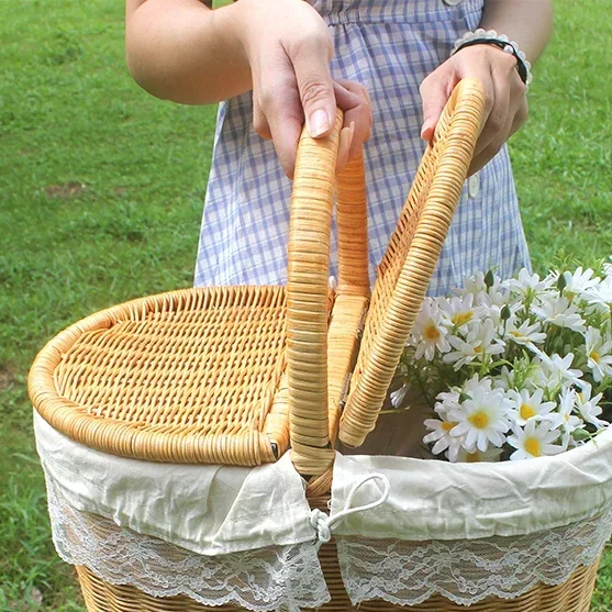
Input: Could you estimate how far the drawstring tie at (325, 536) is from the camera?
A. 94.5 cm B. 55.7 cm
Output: A. 94.5 cm
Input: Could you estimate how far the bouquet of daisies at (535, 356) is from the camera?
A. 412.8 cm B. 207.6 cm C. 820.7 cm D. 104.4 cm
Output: D. 104.4 cm
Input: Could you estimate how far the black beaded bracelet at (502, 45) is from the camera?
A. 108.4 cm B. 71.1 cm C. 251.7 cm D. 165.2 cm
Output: A. 108.4 cm
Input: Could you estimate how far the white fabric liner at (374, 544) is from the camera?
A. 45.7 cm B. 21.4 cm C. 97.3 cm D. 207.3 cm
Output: C. 97.3 cm
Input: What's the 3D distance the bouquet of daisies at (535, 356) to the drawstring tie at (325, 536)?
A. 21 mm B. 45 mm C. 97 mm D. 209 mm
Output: D. 209 mm
